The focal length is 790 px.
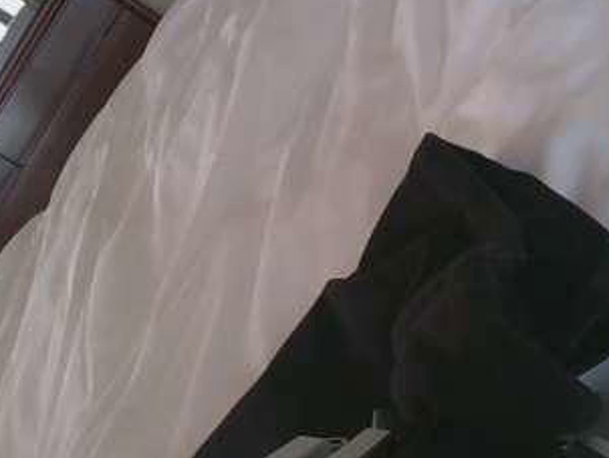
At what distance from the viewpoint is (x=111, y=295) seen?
652mm

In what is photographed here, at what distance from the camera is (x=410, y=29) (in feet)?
1.382

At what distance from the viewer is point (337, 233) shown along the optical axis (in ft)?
1.204

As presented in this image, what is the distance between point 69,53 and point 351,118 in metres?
2.762

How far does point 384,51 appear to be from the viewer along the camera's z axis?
44.1 cm

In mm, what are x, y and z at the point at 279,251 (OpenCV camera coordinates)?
(-12, 12, 412)

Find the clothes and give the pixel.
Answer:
(486, 295)

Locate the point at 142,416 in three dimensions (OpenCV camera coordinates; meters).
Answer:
(-0.085, 0.100, 0.430)

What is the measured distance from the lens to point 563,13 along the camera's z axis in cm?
29.7

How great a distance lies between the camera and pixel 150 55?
1444 millimetres

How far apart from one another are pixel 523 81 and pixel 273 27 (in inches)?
15.76

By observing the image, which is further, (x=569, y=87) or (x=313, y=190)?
(x=313, y=190)

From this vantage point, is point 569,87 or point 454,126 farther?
point 454,126

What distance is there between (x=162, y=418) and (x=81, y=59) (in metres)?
2.787

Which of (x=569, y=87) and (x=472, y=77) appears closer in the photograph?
(x=569, y=87)

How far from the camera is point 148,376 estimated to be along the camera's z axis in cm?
45.9

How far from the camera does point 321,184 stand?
412mm

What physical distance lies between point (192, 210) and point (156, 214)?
0.112m
